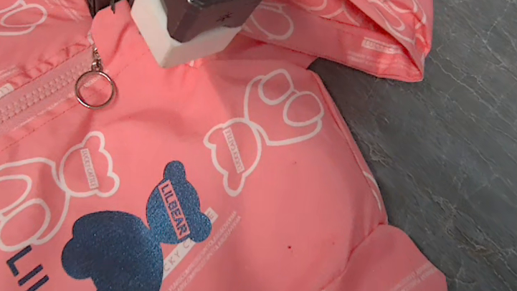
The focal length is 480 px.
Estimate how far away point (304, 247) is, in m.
0.223
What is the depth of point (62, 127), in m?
0.242
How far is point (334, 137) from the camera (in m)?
0.252
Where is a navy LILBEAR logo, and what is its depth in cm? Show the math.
Location: (112, 251)
Endpoints: (90, 279), (202, 211)
Size in the image = √((202 − 90)² + (279 − 211)²) = 131 px
True size ≈ 5.7 cm
Depth = focal length × true size / size in the image = 480 × 5.7 / 131 = 20.9 cm
